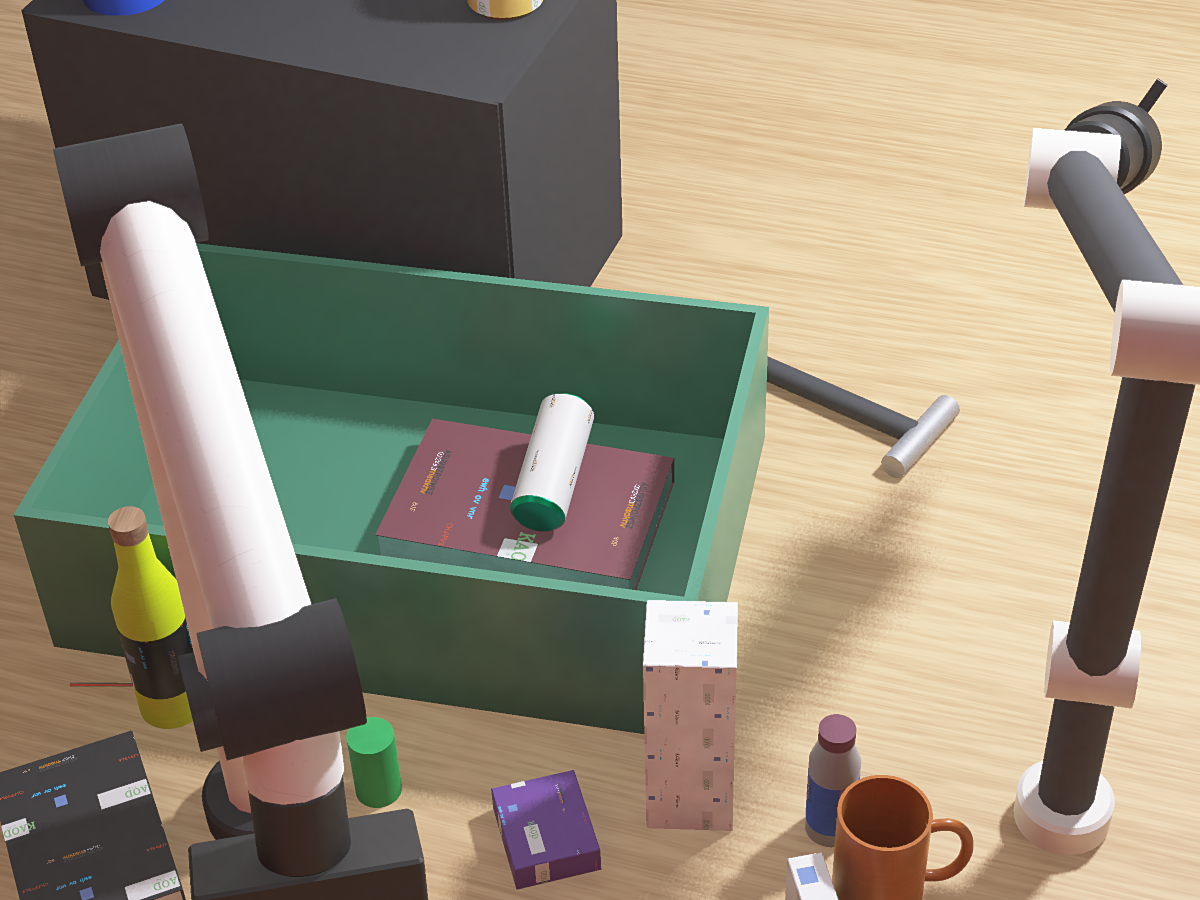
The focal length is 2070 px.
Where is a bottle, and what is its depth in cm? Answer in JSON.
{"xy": [830, 776], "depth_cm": 166.1}
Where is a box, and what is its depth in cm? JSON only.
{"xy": [690, 714], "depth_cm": 163.7}
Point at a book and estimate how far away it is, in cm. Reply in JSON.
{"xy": [481, 526], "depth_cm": 196.1}
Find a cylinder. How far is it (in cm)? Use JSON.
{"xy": [374, 763], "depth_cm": 172.5}
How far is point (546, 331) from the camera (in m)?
2.045
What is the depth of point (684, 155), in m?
2.467
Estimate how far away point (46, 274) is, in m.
2.330
